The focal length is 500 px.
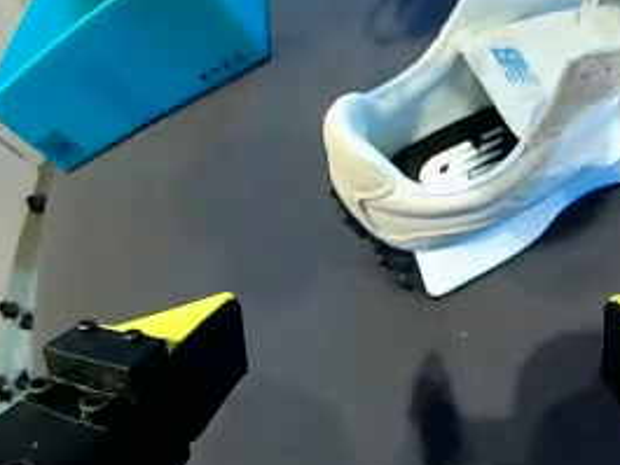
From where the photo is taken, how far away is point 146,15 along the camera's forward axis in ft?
1.250

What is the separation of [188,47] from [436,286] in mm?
305

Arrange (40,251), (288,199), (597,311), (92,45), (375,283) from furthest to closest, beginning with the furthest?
(40,251) > (92,45) > (288,199) > (375,283) > (597,311)

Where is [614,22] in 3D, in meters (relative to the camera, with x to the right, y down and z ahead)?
(0.150, -0.101, 0.196)

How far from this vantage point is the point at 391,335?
28.8 centimetres

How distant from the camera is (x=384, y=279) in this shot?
0.994 feet

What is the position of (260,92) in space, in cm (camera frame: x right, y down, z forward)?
(-4.6, -12.3, 43.1)

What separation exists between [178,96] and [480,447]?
40.2 cm

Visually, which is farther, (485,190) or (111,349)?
(485,190)

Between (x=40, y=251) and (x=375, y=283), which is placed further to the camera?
(x=40, y=251)

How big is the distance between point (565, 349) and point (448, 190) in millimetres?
112

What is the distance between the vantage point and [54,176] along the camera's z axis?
0.570 m

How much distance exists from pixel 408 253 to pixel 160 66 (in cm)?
30.1

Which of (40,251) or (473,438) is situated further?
(40,251)

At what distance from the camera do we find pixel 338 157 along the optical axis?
0.714 ft

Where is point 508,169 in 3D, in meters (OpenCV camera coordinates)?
(0.085, -0.026, 0.198)

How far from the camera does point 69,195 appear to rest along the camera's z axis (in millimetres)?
531

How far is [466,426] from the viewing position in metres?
0.246

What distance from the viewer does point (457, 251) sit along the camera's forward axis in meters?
0.255

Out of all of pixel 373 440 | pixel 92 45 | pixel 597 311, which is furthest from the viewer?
pixel 92 45

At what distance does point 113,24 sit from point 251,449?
349 millimetres

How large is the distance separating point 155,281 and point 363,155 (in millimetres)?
260

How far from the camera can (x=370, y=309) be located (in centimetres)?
30.0
